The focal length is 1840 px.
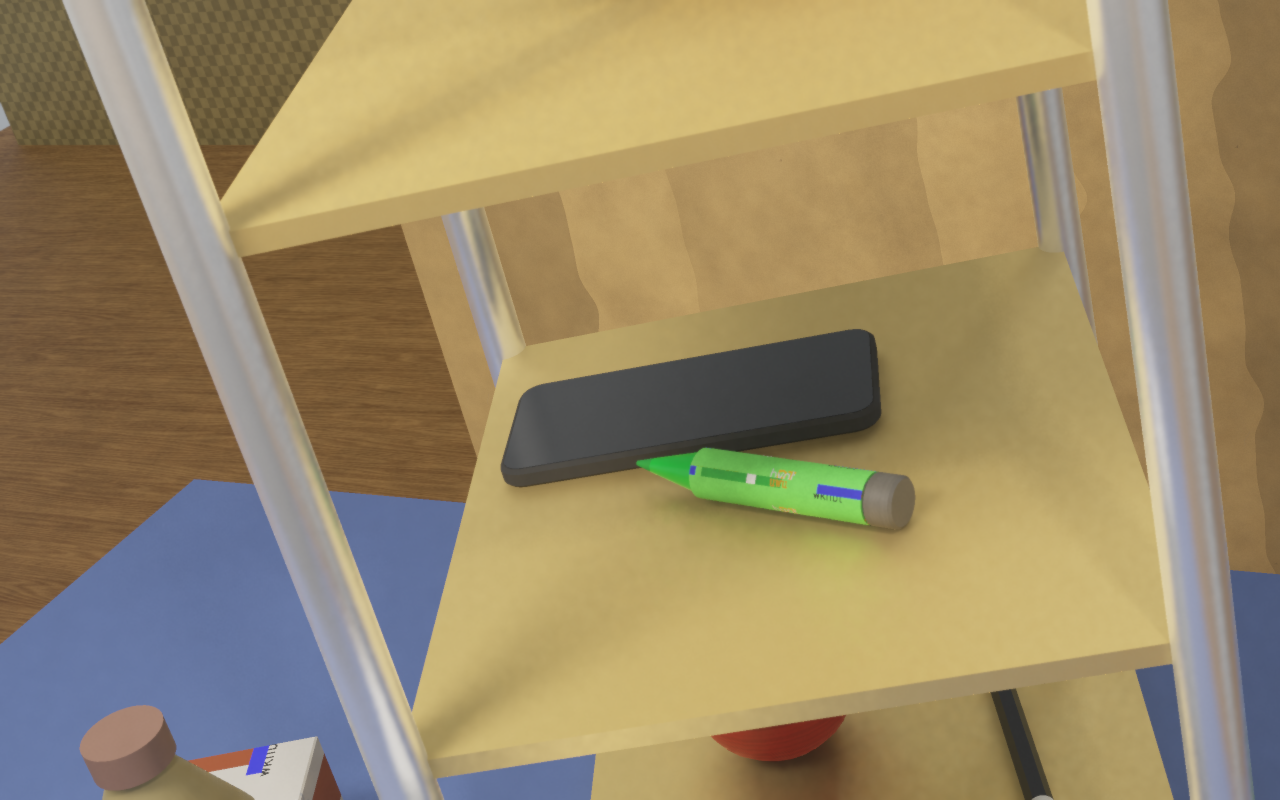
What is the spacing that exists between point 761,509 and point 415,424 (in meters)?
2.73

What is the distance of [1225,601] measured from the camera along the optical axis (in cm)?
51.2

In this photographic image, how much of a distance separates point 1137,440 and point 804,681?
27.10 inches

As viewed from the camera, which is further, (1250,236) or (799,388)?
(1250,236)

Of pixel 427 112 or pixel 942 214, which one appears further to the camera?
pixel 942 214

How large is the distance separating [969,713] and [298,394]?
2.89 meters

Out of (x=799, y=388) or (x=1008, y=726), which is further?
(x=1008, y=726)

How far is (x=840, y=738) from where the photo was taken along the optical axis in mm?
808

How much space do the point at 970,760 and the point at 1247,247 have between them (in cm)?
44.4

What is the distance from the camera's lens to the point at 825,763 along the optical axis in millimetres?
795

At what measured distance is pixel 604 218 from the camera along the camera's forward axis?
4.250 feet

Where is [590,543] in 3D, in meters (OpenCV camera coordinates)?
(-0.018, 0.051, 0.651)

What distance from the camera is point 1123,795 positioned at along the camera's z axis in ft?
2.41

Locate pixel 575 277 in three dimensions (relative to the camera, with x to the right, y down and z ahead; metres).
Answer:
(-0.047, -0.089, 1.337)

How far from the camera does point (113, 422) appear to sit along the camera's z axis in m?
3.66

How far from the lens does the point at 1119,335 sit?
3.770 feet

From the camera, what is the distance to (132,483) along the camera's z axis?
133.88 inches
